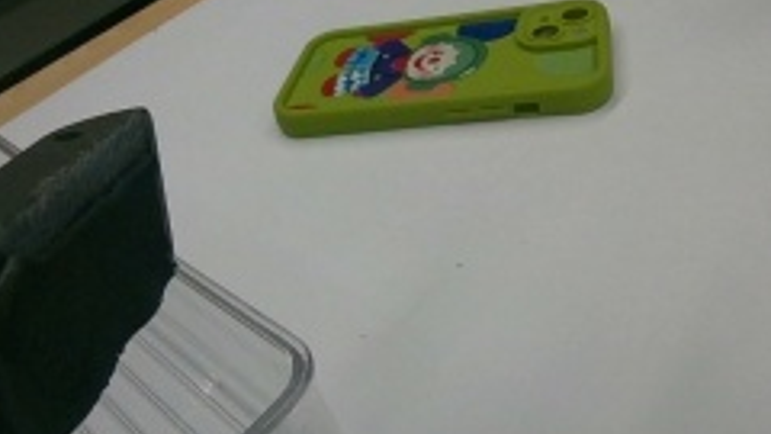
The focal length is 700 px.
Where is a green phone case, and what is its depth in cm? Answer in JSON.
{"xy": [499, 62], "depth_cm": 30.5}
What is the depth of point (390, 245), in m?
0.248
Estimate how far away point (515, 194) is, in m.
0.254
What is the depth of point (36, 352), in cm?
6.6
